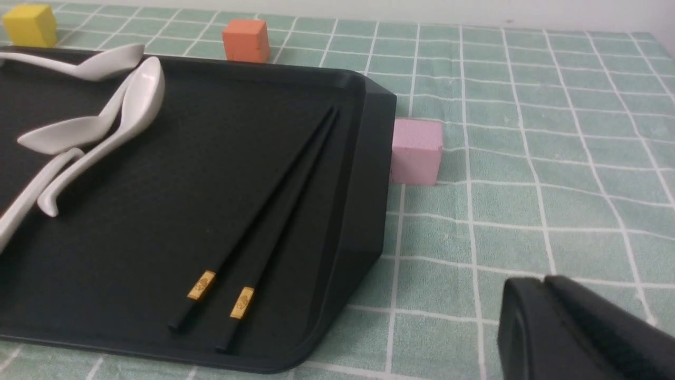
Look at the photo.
Prompt: Could a parallel gripper set to 0.01 m close around the small pale pink cube?
Response: no

Prompt: depth from camera for the small pale pink cube
Give it in metres. Round it.
Response: 0.31 m

